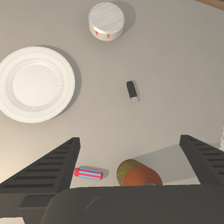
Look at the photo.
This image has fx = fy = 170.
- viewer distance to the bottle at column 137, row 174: 9.9 in
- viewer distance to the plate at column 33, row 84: 14.7 in
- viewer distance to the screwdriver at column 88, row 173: 13.3 in
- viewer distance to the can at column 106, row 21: 14.9 in
